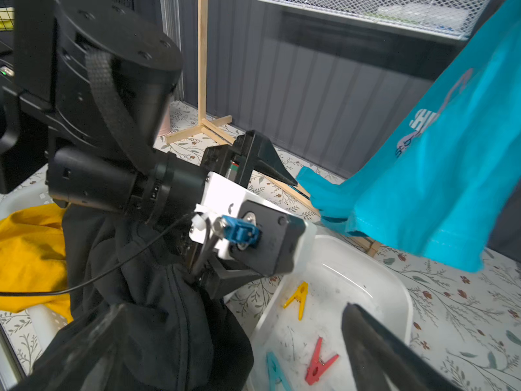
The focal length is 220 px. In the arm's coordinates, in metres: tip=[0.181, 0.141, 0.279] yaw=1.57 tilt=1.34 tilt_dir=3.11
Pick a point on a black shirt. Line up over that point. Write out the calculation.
Black shirt: at (156, 305)
Where the gripper would land: below the picture
Error right in the picture ≈ -0.066 m
Error up in the picture ≈ 0.053 m
Picture right, in the arm's axes = (cos(yaw), sin(yaw)) = (cos(1.57), sin(1.57)) = (0.001, 1.000)
Picture up, in the arm's axes = (-sin(yaw), cos(yaw)) = (-1.000, 0.001)
Move = error right × picture right + error up × picture up = -0.066 × (0.001, 1.000) + 0.053 × (-1.000, 0.001) = (-0.053, -0.066) m
New position = tip + move = (0.181, 0.141) + (-0.053, -0.066) = (0.128, 0.075) m
Length of the move = √((-0.053)² + (-0.066)²) = 0.085 m
Lined up before the move (within 0.02 m)? 0.085 ≥ 0.02, so no
